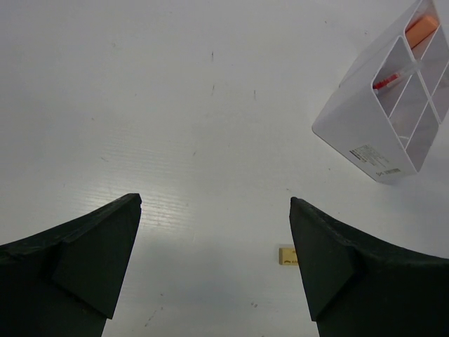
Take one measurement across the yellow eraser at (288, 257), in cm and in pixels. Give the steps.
True size ≈ 2.4 cm
Endpoints: (288, 246), (288, 265)
Size in pixels = 265 - 246 = 19 px
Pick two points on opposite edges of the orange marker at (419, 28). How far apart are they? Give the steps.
True size ≈ 2.4 cm
Endpoints: (415, 23), (426, 36)
Size in pixels = sqrt((426 - 415)^2 + (36 - 23)^2) = 17 px
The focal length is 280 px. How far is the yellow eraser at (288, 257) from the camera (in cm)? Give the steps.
Depth = focal length * true size / size in pixels = 280 * 2.4 / 19 = 35.4 cm
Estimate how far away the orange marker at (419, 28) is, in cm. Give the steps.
Depth = focal length * true size / size in pixels = 280 * 2.4 / 17 = 39.5 cm
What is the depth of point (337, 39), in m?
0.479
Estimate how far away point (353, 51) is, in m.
0.481
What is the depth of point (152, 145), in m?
0.366
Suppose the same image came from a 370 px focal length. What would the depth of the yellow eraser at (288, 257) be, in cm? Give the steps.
Depth = focal length * true size / size in pixels = 370 * 2.4 / 19 = 46.7 cm
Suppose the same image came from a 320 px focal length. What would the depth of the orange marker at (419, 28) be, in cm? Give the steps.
Depth = focal length * true size / size in pixels = 320 * 2.4 / 17 = 45.2 cm
